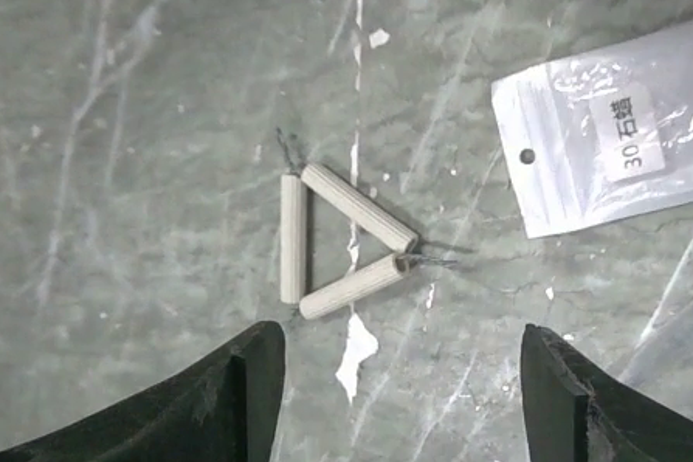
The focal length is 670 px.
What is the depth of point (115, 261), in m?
0.340
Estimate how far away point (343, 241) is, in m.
0.283
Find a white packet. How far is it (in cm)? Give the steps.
Location: (650, 124)
Opposite edges: (634, 41), (670, 206)
Apparent span = √((670 − 634)² + (206 − 41)²) = 169 px
True span ≈ 5.6 cm
Depth = focal length × true span / apparent span = 670 × 5.6 / 169 = 22.2 cm
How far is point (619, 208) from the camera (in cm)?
23.5
